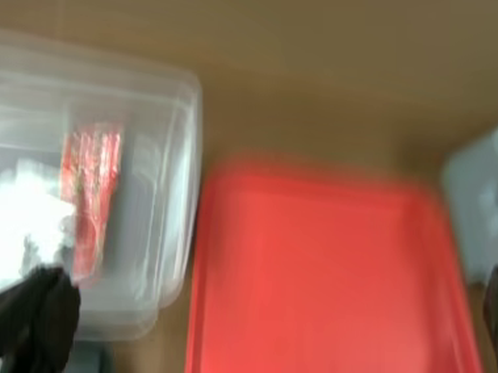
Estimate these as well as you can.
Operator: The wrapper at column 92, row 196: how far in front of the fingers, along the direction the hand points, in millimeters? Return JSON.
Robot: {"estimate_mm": 248}
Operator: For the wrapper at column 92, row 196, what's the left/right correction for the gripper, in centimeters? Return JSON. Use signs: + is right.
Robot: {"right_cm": -17.0}
